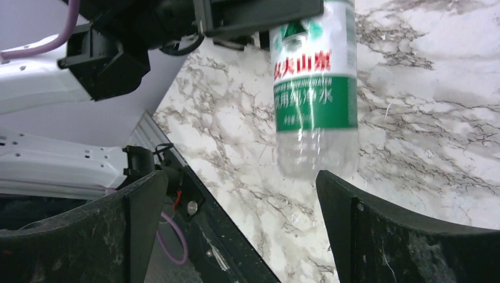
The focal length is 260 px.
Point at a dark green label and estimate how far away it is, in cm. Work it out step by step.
Location: (315, 99)
Opposite edges: (275, 104), (356, 100)
Apparent size = √((356 - 275)² + (104 - 100)²) = 81 px
True size ≈ 5.8 cm
Distance = focal length · true size / apparent size = 260 · 5.8 / 81 = 18.6 cm
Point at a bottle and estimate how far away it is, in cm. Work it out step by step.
Location: (313, 42)
Opposite edges: (274, 91), (356, 89)
Apparent size = √((356 - 274)² + (91 - 89)²) = 82 px
True size ≈ 5.9 cm
Distance = focal length · true size / apparent size = 260 · 5.9 / 82 = 18.7 cm
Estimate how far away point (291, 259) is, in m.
0.392
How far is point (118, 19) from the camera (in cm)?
24.8
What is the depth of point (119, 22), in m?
0.249
